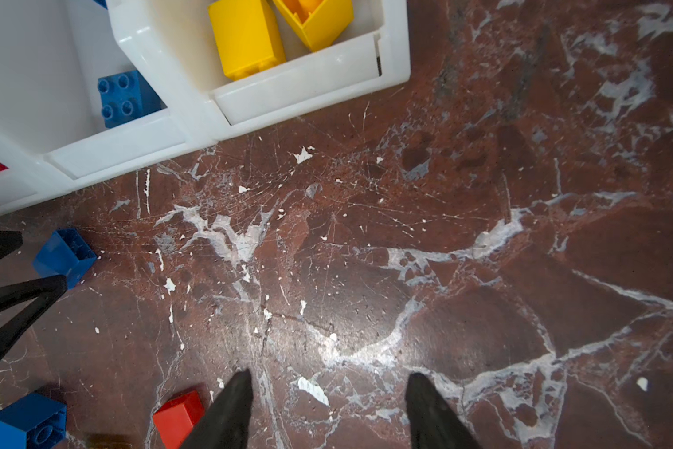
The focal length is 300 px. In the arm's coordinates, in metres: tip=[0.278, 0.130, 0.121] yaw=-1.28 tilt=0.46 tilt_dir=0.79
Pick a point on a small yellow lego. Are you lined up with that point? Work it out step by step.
Small yellow lego: at (243, 17)
Where the gripper would land: (360, 280)
Offset right in the image ≈ -0.064 m
Offset up in the image ≈ 0.151 m
Image right, in the arm's axes = (cos(yaw), sin(yaw)) = (cos(-1.28), sin(-1.28)) = (0.287, -0.958)
Image up, in the arm's axes = (-sin(yaw), cos(yaw)) = (0.958, 0.287)
Move = offset right · image right + offset up · image up = -0.064 · (0.287, -0.958) + 0.151 · (0.958, 0.287) = (0.126, 0.105) m
New position = tip + move = (0.278, 0.130) + (0.126, 0.105) = (0.404, 0.235) m
Distance to move = √(0.126² + 0.105²) = 0.164 m
Lined up (within 0.02 m)? 0.164 ≥ 0.02, so no
